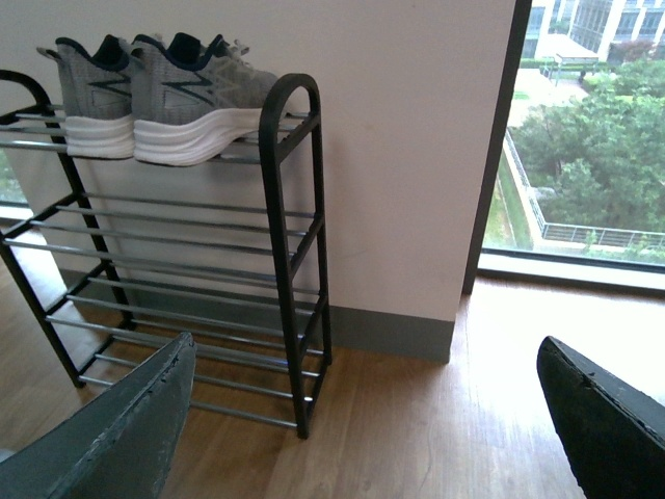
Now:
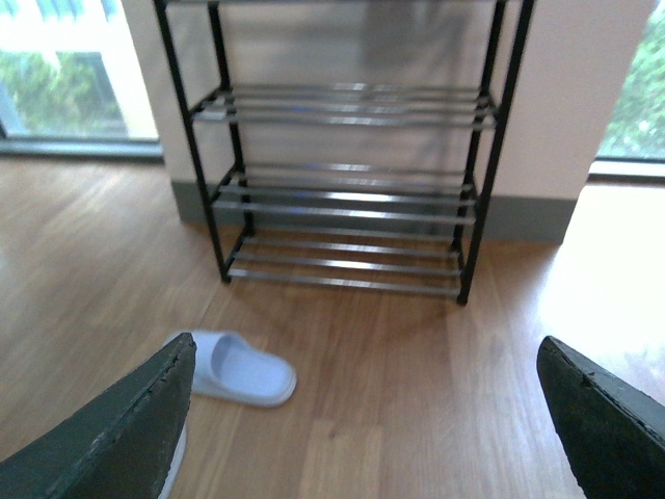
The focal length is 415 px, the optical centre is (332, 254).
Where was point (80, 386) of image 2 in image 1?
hidden
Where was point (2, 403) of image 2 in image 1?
out of view
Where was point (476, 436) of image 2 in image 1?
out of view
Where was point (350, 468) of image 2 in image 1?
out of view
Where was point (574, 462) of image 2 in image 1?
on the gripper
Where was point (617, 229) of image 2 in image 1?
[606, 304]
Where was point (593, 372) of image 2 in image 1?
on the gripper
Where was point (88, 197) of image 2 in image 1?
hidden
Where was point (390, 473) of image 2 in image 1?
out of view
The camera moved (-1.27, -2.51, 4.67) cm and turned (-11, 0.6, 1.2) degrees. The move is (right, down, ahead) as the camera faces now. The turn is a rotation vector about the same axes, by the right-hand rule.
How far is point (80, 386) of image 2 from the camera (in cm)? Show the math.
Same point in image 1: hidden, so can't triangulate
Depth ≈ 67.6 cm
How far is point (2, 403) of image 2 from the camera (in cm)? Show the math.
Same point in image 1: out of view, so can't triangulate
Depth ≈ 65.1 cm
